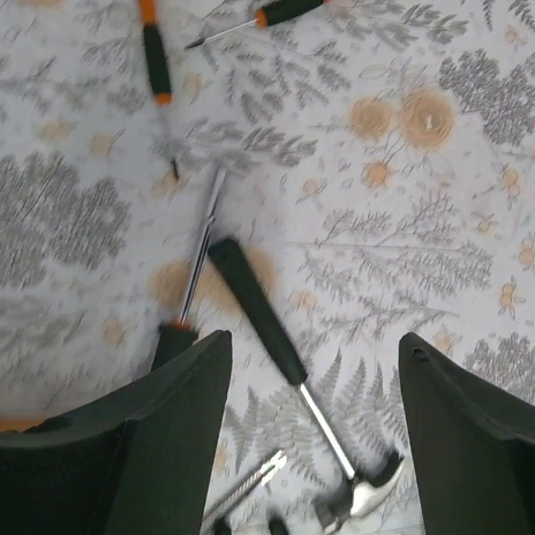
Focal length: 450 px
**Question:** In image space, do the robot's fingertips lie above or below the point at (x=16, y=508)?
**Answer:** The robot's fingertips appear above the point at (x=16, y=508) in the image.

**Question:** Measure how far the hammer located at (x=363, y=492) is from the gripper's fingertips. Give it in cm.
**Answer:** The gap is 21cm.

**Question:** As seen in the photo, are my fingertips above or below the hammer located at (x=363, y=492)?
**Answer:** The fingertips appear above the hammer located at (x=363, y=492) in the photo.

